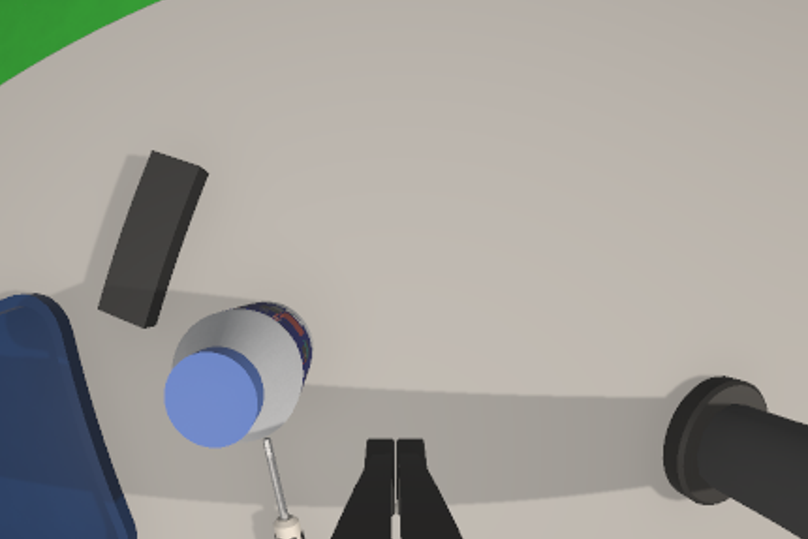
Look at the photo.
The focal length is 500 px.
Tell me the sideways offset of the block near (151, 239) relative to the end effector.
left 124 mm
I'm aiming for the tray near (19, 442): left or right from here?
left
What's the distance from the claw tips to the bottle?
~64 mm
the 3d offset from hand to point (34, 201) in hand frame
left 215 mm, up 97 mm, forward 97 mm
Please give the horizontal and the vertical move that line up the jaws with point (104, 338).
left 165 mm, up 16 mm
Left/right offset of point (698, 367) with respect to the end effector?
right 203 mm
